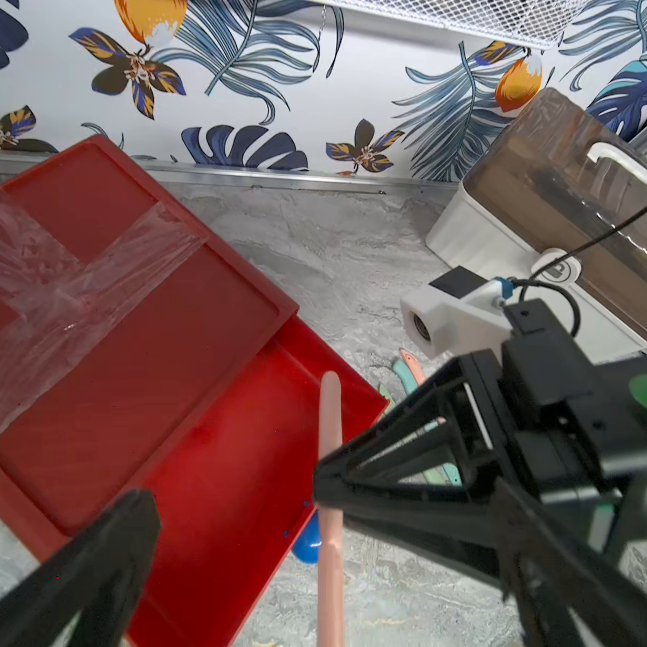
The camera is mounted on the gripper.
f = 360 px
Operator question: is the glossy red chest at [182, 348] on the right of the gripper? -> No.
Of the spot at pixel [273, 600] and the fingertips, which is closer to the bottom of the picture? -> The spot at pixel [273, 600] is nearer the bottom of the picture than the fingertips.
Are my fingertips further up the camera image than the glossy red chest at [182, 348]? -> No.
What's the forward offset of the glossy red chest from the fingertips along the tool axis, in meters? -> 0.133 meters along the approach axis.
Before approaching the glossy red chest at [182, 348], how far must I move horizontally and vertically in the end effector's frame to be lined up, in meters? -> Move the gripper 0.092 meters left and 0.039 meters down.
